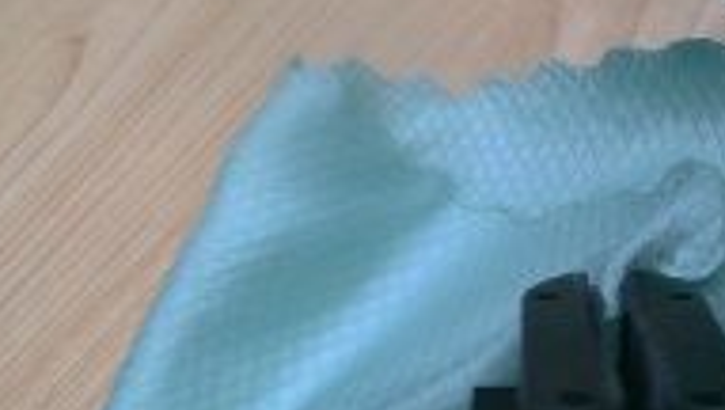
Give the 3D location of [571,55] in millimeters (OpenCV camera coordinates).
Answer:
(42, -30, 165)

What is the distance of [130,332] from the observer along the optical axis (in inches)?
6.66

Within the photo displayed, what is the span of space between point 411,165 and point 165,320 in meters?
0.047

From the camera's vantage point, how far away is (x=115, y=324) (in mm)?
172

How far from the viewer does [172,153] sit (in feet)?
0.630

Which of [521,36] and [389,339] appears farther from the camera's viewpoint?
[521,36]

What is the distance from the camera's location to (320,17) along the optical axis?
19.8 centimetres

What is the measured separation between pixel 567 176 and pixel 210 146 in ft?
0.289

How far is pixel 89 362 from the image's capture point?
17.0cm

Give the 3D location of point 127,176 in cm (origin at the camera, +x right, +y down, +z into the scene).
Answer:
(-4.9, -0.5, 19.3)

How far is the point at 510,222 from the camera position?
13.2 cm

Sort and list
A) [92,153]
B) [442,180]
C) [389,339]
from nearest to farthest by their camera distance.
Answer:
[389,339] → [442,180] → [92,153]

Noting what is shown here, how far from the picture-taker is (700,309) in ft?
0.278

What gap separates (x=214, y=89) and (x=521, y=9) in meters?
0.071

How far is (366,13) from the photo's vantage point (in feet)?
0.634

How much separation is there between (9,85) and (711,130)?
0.573ft

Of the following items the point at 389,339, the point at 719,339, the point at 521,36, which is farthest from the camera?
the point at 521,36

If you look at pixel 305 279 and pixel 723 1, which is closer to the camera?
pixel 305 279

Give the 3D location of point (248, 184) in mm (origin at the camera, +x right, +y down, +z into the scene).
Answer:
(-16, -3, 129)

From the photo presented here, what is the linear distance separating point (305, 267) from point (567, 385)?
59 millimetres

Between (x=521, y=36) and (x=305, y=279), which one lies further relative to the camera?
(x=521, y=36)

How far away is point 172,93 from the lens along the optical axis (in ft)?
0.664
